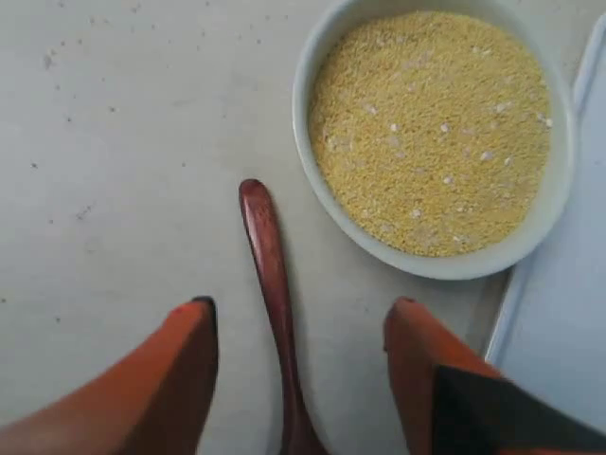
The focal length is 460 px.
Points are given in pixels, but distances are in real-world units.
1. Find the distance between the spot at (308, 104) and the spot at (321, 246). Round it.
0.07 m
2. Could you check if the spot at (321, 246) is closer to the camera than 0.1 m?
No
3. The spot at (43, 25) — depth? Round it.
0.20 m
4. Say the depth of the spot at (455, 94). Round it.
0.19 m
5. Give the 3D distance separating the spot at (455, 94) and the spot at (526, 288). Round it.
0.11 m
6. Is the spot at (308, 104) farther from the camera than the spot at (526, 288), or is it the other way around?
The spot at (526, 288)
